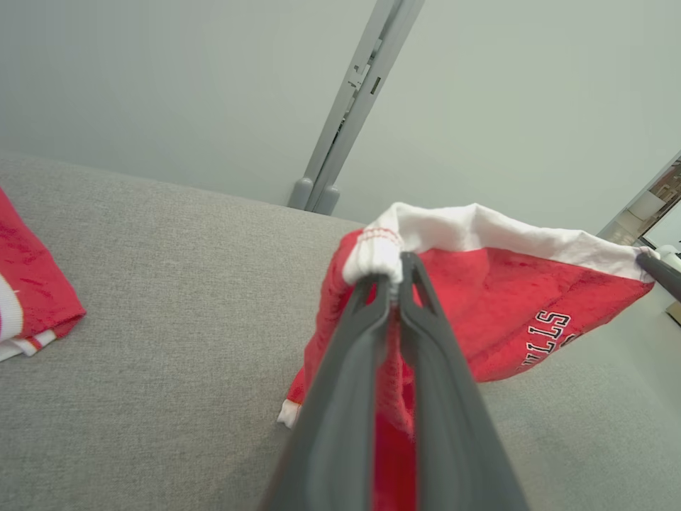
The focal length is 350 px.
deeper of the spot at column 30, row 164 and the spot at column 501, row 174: the spot at column 501, row 174
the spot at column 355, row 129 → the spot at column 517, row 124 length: 40.6 centimeters
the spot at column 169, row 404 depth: 22.4 centimeters
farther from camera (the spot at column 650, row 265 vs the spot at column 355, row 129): the spot at column 355, row 129
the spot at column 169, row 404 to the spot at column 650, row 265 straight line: 35.6 centimeters
